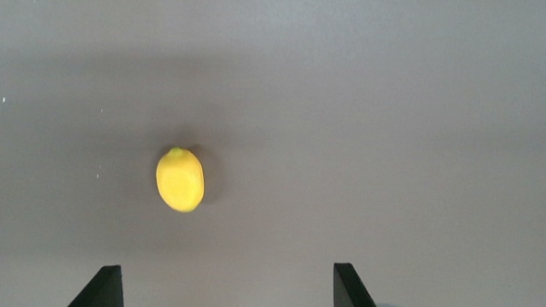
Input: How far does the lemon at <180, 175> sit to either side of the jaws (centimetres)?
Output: Best guess: 7.8 cm left.
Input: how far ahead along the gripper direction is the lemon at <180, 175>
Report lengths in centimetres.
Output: I'd say 29.8 cm.
